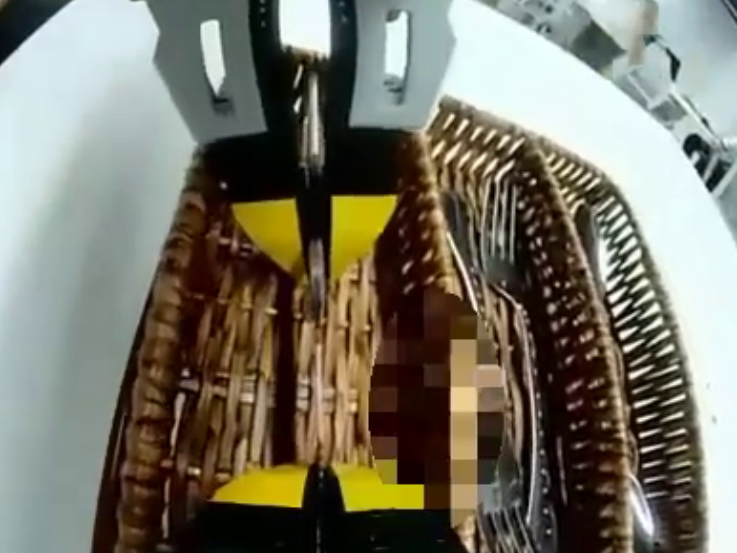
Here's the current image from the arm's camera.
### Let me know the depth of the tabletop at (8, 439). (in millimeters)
Around 89 millimeters.

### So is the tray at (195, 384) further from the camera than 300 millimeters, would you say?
No.

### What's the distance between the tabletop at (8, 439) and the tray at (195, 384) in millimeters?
Around 76 millimeters.

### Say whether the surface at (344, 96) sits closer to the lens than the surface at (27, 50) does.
Yes.

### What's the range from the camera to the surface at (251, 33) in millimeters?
Around 78 millimeters.

